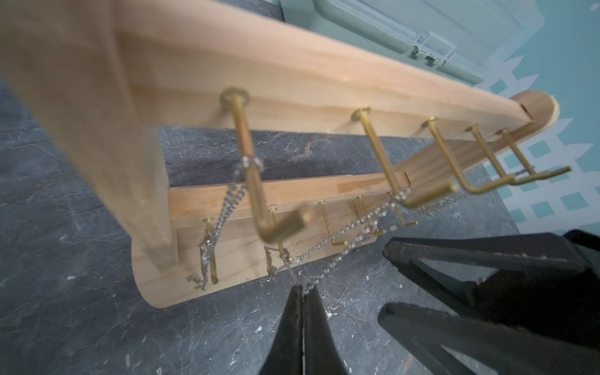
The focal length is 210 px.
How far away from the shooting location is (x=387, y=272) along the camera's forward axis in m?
0.264

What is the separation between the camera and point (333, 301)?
219 mm

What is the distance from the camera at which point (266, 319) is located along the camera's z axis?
186mm

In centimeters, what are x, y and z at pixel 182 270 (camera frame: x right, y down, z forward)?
(-9.4, 6.5, 16.4)

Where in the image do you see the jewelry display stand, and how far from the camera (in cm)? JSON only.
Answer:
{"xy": [292, 74], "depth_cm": 4.7}

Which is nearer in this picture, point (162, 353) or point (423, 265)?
point (423, 265)

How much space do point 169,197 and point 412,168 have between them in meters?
0.198

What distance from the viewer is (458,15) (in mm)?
329

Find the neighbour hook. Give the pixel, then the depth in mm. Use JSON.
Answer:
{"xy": [389, 169], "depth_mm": 60}

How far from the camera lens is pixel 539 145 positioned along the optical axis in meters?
0.492

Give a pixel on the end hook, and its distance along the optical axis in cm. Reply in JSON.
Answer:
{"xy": [250, 181], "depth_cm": 4.0}

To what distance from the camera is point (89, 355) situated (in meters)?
0.135

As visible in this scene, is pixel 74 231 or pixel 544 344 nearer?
pixel 544 344

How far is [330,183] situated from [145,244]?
117 millimetres

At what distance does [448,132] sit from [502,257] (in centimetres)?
6.1

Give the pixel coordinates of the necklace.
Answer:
(373, 216)

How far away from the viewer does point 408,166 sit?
20.4 centimetres

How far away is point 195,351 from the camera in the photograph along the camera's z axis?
0.157 meters

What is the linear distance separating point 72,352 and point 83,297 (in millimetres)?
29

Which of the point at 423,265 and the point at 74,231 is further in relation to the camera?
the point at 74,231

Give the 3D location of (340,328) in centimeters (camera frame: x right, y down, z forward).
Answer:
(3.9, 13.8, 21.1)
